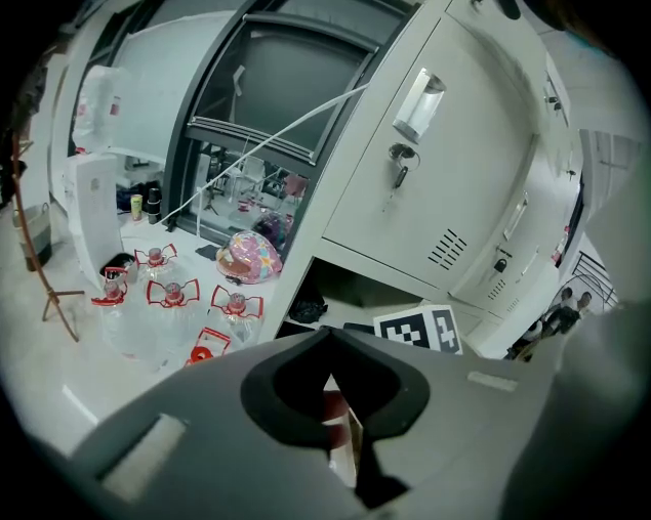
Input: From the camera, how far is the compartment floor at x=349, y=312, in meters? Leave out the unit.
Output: 0.452
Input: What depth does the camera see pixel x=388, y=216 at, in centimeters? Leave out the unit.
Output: 18.6
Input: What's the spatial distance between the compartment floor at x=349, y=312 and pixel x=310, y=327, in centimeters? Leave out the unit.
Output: 14.1
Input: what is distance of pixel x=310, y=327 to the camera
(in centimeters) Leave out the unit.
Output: 36.3
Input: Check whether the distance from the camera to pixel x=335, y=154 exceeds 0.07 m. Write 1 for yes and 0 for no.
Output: 1
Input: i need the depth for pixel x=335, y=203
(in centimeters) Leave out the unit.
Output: 17.6
